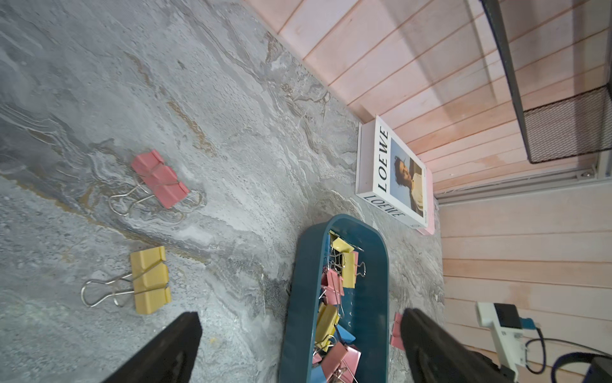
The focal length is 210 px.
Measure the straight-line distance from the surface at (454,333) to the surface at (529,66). approx. 694 mm
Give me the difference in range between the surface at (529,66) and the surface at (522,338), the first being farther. approx. 54 mm
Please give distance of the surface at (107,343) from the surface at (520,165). approx. 917 mm
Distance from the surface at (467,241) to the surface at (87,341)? approx. 920 mm
